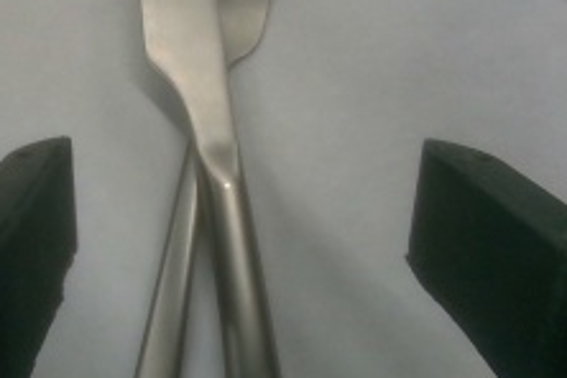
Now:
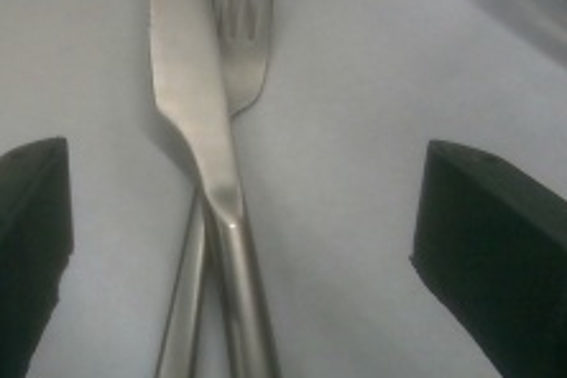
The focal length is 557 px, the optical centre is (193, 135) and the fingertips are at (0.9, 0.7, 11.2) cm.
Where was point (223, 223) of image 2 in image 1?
[217, 183]
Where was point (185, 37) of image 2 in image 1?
out of view
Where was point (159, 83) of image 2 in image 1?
[150, 28]
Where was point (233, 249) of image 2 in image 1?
[228, 211]
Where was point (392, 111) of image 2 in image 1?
[400, 63]
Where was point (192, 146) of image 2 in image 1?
[185, 99]
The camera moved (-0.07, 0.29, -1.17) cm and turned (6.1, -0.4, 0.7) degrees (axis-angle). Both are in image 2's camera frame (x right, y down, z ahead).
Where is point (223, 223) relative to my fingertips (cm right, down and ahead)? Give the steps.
In image 1: (217, 183)
Lens distortion: small
Without the rotation = (217, 183) rotated by (-6.1, 0.4, -0.7) degrees = (222, 243)
Disparity in y = 243 - 223 = 20 px
Pixels from centre = 243 - 135 = 108 px
Depth = (focal length * move down - pixels from centre * move ahead) / disparity = (557 * 0.29 - 108 * (-1.17)) / 20 = (161.53 - (-126.36)) / 20 = 287.89 / 20 = 14.4 cm
Right of the camera = (x - centre x) * depth / focal length = (223 - 193) * 14.4 / 557 = 0.8 cm
Down from the camera = (y - centre y) * depth / focal length = (223 - 135) * 14.4 / 557 = 2.3 cm
From the fingertips = (right, down, depth) - fingertips = (0.8, 2.3, 14.4) - (0.9, 0.7, 11.2) = (-0.1, 1.6, 3.2) cm
Between the fingers? no
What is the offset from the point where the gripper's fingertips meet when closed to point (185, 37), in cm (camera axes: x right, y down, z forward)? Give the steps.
In image 1: out of view, so can't triangulate
Depth ~ 16.1 cm
Right of the camera = (x - centre x) * depth / focal length = (185 - 193) * 16.1 / 557 = -0.2 cm
Down from the camera = (y - centre y) * depth / focal length = (37 - 135) * 16.1 / 557 = -2.8 cm
From the fingertips = (right, down, depth) - fingertips = (-0.2, -2.8, 16.1) - (0.9, 0.7, 11.2) = (-1.1, -3.5, 4.9) cm
Between the fingers? no
